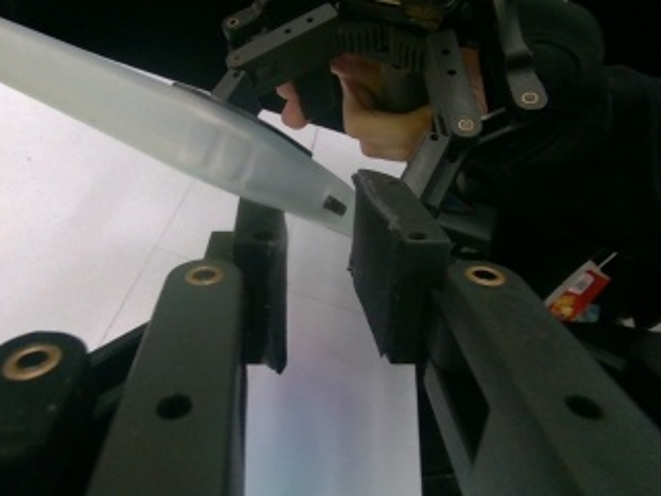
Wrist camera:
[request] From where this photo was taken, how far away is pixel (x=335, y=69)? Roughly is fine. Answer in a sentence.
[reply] Along the camera's viewing axis, pixel (x=335, y=69) is 22 cm out.
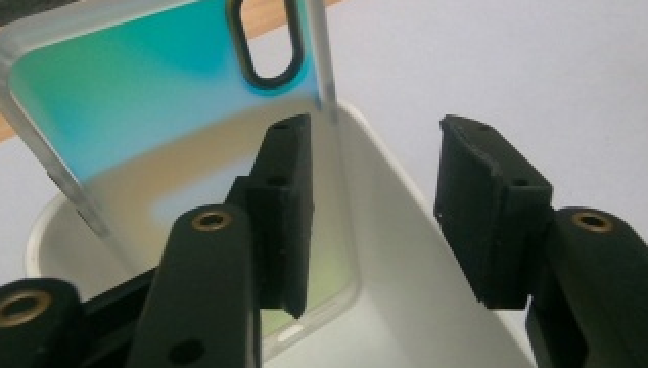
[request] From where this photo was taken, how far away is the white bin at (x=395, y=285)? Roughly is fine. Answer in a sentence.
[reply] Along the camera's viewing axis, the white bin at (x=395, y=285) is 17 cm out.
